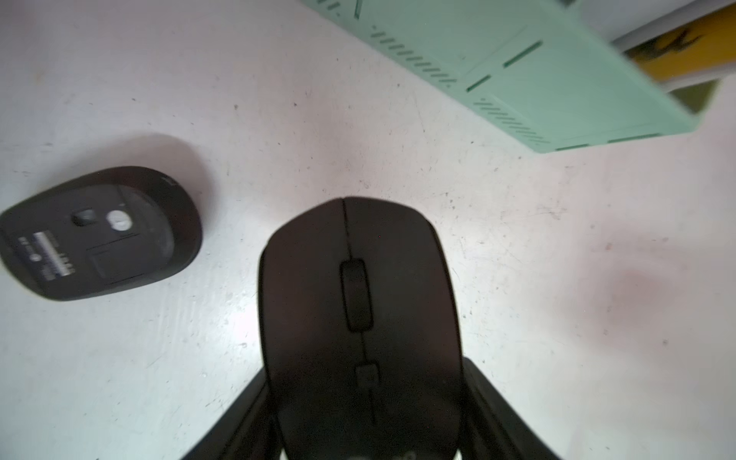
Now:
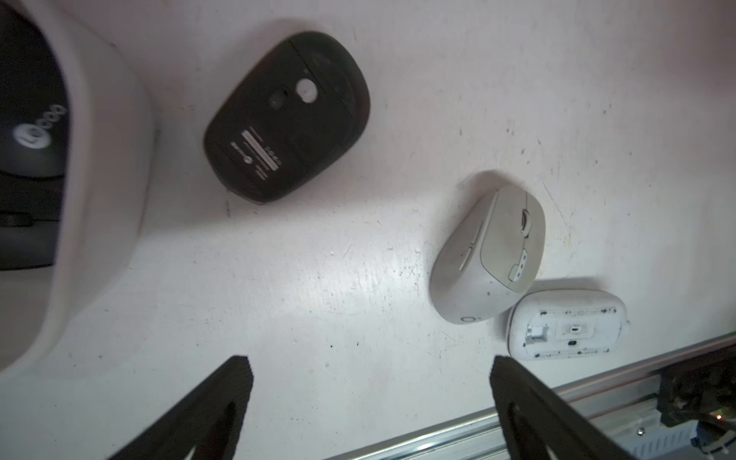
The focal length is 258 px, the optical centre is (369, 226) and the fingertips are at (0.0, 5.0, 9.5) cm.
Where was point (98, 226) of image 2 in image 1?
out of view
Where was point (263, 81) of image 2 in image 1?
[75, 197]
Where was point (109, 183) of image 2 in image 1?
out of view
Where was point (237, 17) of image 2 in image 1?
[111, 117]
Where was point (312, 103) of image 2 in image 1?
[124, 232]
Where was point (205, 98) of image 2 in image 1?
[44, 171]
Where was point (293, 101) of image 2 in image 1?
[102, 225]
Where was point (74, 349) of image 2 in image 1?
out of view
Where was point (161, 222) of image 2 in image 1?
out of view
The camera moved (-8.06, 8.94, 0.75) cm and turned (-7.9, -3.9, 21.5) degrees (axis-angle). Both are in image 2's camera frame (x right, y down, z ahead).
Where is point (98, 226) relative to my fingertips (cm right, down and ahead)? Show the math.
In image 1: out of view, so can't triangulate
Depth by eye ≈ 10.7 cm
Right of the camera = (x - centre x) × depth / focal length = (98 - 369) × 10.7 / 258 = -11.2 cm
Down from the camera = (y - centre y) × depth / focal length = (226 - 226) × 10.7 / 258 = 0.0 cm
From the fingertips = (right, down, depth) - fingertips = (-11.2, 0.0, 10.7) - (0.0, 5.0, 9.5) = (-11.2, -5.0, 1.2) cm
Would closing now pinch that exact spot? no
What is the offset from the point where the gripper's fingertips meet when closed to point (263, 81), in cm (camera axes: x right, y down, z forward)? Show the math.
In image 1: (75, 197)
Lens distortion: small
Corrected for the turn = (75, 197) rotated by (7.9, 3.9, -21.5) degrees = (116, 264)
Parallax in y = 264 - 81 = 183 px
Pixels from centre = 264 - 226 = 38 px
Depth = (focal length × move down - pixels from centre × move ahead) / parallax = (258 × 8.94 - 38 × 0.75) / 183 = (2306.52 - 28.5) / 183 = 2278.02 / 183 = 12.4 cm
Right of the camera ≈ -5.2 cm
Down from the camera ≈ -6.5 cm
From the fingertips = (right, down, depth) - fingertips = (-5.2, -6.5, 12.4) - (0.0, 5.0, 9.5) = (-5.2, -11.5, 2.9) cm
Would closing now pinch that exact spot? no
